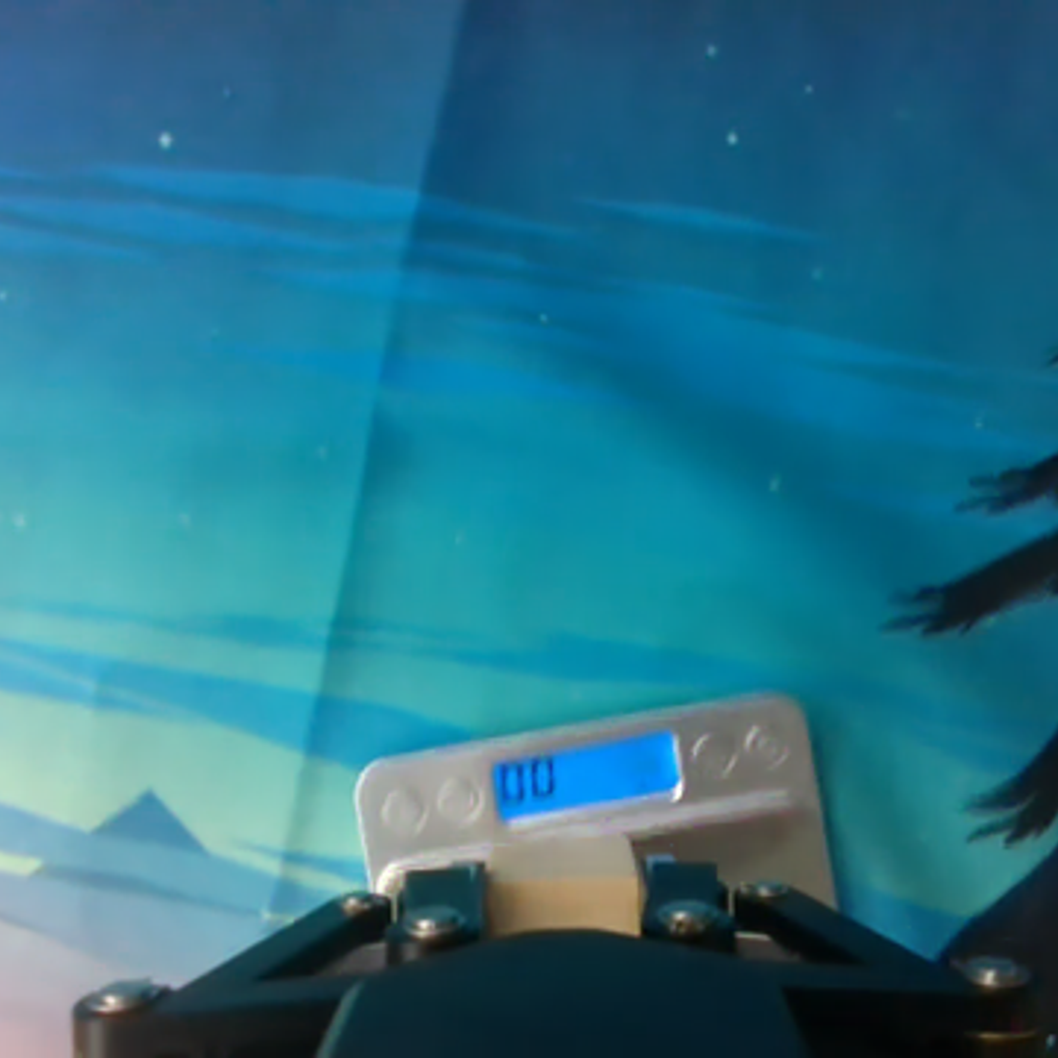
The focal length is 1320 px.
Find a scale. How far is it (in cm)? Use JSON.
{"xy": [689, 777], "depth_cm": 30.6}
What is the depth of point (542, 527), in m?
0.311
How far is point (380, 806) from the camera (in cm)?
30.3
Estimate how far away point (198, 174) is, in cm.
30.3
